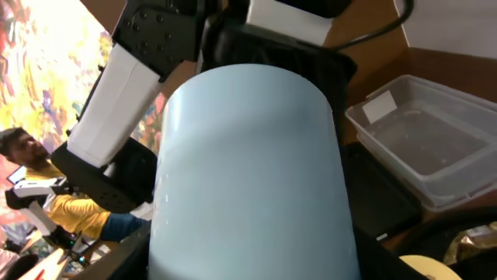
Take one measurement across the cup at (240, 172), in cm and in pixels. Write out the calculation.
Real size ≈ 6.1 cm
Endpoints: (157, 172), (342, 172)
Size in pixels = 342 - 157 = 185 px
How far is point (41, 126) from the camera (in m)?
2.681
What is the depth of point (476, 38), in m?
0.656
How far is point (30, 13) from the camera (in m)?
2.243
